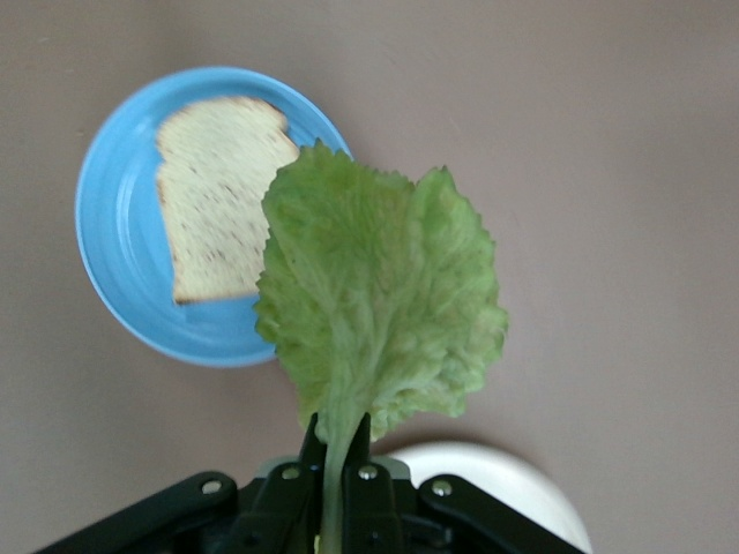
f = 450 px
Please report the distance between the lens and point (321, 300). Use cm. Approximately 14.4cm.
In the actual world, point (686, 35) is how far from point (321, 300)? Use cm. 32.5cm or so.
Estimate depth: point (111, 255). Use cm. Close to 30.7cm.
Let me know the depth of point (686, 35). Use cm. Looks like 29.9cm.
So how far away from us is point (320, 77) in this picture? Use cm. Roughly 31.1cm from the viewpoint.
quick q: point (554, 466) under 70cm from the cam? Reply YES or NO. YES.
